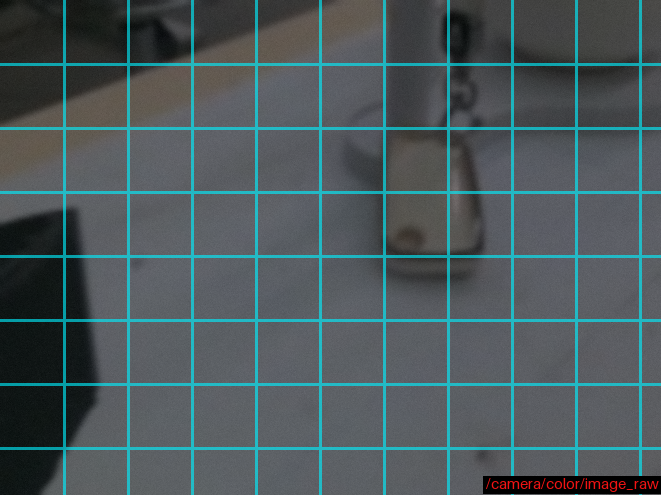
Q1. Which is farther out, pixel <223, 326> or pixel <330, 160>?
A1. pixel <330, 160>

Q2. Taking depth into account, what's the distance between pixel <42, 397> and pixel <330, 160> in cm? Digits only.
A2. 30.6

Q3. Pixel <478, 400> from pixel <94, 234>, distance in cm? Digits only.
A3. 17.2

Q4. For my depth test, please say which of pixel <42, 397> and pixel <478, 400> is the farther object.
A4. pixel <478, 400>

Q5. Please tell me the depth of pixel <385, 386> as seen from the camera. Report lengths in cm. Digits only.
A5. 27.1

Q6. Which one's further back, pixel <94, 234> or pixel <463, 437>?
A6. pixel <94, 234>

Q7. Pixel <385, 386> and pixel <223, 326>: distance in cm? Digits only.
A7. 6.4

